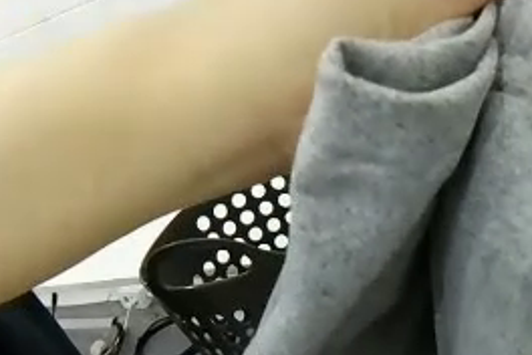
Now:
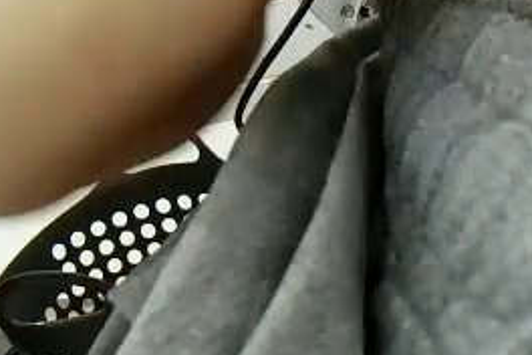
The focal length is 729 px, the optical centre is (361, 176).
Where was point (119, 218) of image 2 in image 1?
[258, 190]
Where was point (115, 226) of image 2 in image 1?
[255, 198]
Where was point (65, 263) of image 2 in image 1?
[210, 233]
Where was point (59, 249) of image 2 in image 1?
[203, 220]
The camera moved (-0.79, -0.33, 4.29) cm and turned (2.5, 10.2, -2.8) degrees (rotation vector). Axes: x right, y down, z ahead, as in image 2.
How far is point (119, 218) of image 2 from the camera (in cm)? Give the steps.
Match in image 1: (258, 190)
Lens distortion: too large to triangulate
Depth ≈ 69.7 cm
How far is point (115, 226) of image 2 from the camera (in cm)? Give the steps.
Match in image 1: (255, 198)
Lens distortion: too large to triangulate
Depth ≈ 69.0 cm
